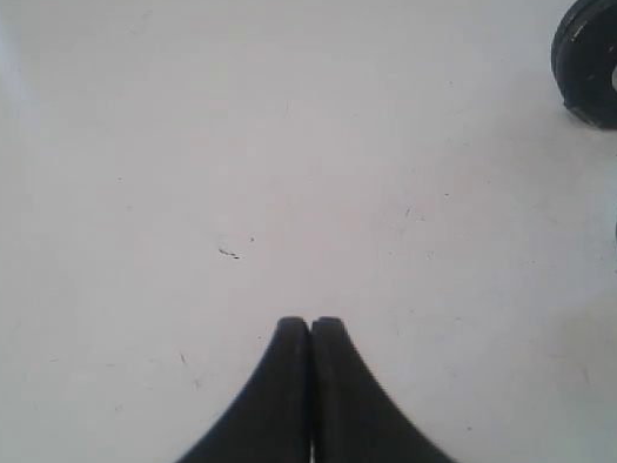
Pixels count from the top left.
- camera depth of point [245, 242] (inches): 12.5
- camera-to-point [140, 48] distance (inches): 19.8
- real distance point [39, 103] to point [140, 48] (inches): 4.2
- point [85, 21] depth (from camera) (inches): 21.7
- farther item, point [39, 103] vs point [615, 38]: point [39, 103]
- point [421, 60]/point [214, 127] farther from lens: point [421, 60]
